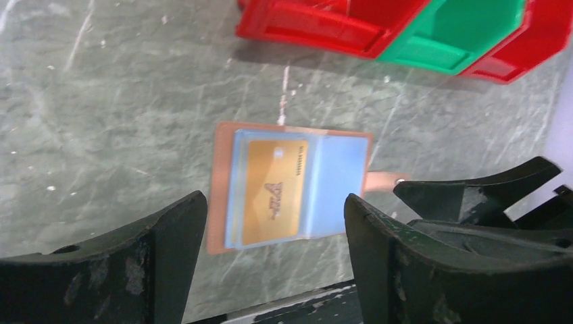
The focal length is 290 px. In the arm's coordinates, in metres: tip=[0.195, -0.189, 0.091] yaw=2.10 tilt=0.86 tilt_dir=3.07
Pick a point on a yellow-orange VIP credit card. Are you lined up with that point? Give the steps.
Yellow-orange VIP credit card: at (275, 156)
Going straight down, the gripper lands at: (216, 166)
Error right in the picture ≈ 0.048 m
Error up in the picture ≈ 0.004 m
Picture right, in the arm's axes = (cos(yaw), sin(yaw)) = (cos(2.10), sin(2.10)) = (-0.505, 0.863)
Picture up, in the arm's axes = (-sin(yaw), cos(yaw)) = (-0.863, -0.505)
Move = error right × picture right + error up × picture up = 0.048 × (-0.505, 0.863) + 0.004 × (-0.863, -0.505) = (-0.028, 0.039) m
Goal = tip + move = (0.195, -0.189) + (-0.028, 0.039) = (0.167, -0.150) m
Length of the move = √((-0.028)² + 0.039²) = 0.048 m
Lined up (within 0.02 m)? 0.048 ≥ 0.02, so no
